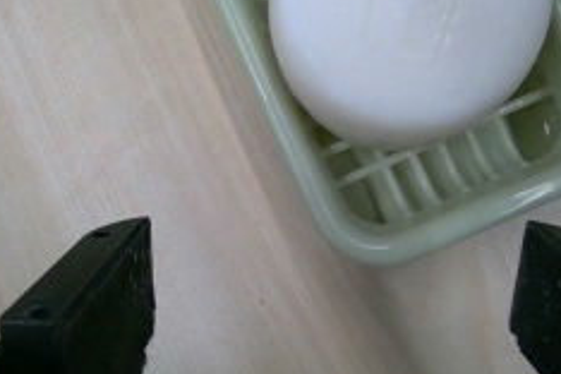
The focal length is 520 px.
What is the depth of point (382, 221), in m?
0.158
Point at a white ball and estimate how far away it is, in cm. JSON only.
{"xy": [411, 1], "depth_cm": 11.6}
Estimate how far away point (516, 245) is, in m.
0.169
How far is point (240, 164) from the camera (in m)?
0.173
